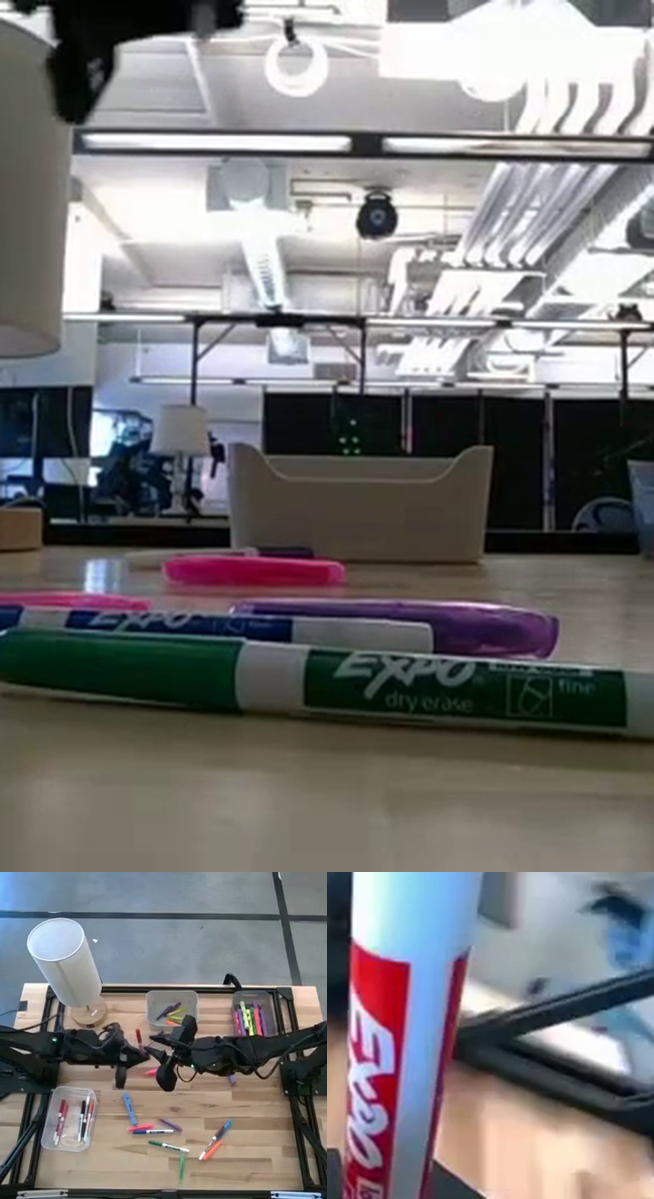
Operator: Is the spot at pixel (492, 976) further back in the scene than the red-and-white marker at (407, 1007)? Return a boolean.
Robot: True
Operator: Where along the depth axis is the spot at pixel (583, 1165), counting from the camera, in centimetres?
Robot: 63.8
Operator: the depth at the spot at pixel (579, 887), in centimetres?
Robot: 337.9
